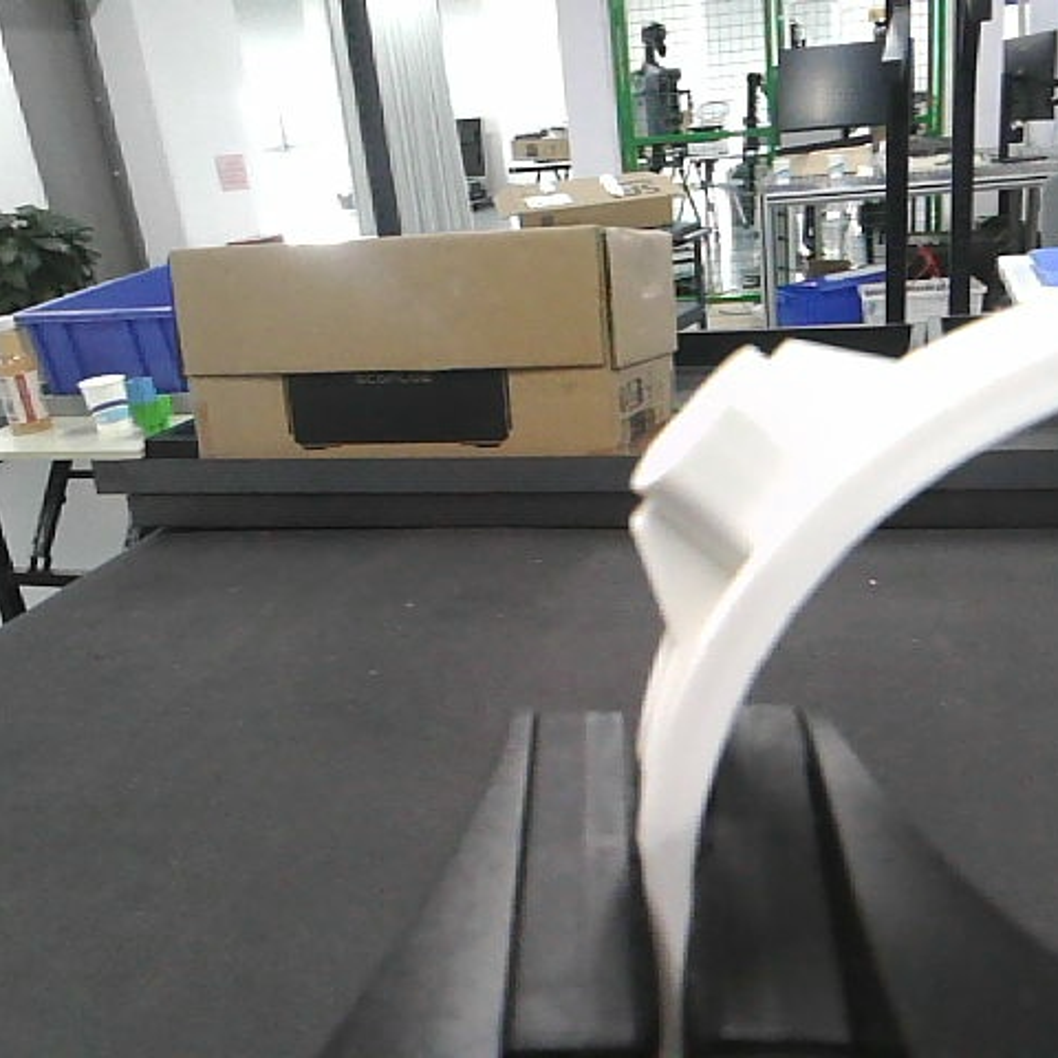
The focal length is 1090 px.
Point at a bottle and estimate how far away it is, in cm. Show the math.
Position in the image: (16, 364)
Opposite edges: (3, 315), (32, 433)
Apparent size = sqrt((32 - 3)^2 + (433 - 315)^2) = 122 px
Actual size: about 18.6 cm
Distance = focal length * actual size / apparent size = 1090 * 18.6 / 122 = 166.2 cm
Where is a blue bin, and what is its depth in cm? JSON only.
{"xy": [109, 329], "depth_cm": 175.6}
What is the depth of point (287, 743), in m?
0.759
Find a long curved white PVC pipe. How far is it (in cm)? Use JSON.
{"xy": [794, 450], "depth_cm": 8.8}
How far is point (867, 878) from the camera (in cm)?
8.1
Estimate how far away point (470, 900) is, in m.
0.083
